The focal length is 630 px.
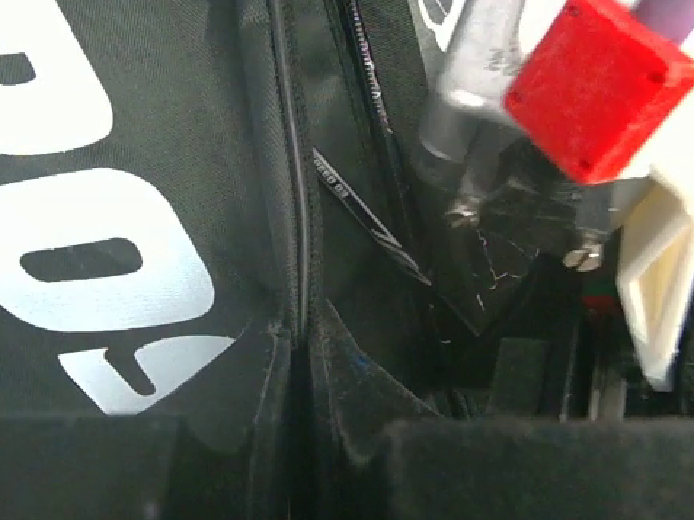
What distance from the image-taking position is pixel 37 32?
17.1 cm

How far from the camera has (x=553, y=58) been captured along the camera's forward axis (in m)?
0.092

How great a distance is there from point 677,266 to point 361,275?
123 mm

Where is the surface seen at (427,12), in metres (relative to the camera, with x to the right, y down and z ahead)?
(0.028, -0.086, 0.217)

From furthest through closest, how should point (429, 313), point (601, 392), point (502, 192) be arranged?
point (429, 313) → point (601, 392) → point (502, 192)

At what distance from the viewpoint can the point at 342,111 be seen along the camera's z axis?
21.0 cm

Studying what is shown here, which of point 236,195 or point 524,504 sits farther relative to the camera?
point 236,195

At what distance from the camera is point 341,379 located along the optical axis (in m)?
0.093

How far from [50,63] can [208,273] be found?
0.083m

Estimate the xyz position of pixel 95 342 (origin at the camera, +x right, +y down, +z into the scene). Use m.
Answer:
(-0.085, 0.028, 0.208)

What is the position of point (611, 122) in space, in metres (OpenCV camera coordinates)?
(0.035, -0.018, 0.086)

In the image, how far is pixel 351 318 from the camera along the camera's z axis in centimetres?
23.5

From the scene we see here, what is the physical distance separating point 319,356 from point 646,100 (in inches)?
2.32

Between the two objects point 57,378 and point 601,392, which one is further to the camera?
point 57,378

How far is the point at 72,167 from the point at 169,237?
3.8 cm

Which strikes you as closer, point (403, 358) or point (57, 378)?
point (57, 378)

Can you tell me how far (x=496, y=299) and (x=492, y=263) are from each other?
0.054 feet

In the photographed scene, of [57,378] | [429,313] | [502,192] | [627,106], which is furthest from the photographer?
[429,313]

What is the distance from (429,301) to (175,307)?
9.7cm

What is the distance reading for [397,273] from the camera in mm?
237

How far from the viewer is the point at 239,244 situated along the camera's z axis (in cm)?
21.6

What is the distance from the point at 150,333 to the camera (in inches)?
8.45

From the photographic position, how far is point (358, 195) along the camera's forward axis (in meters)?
0.220
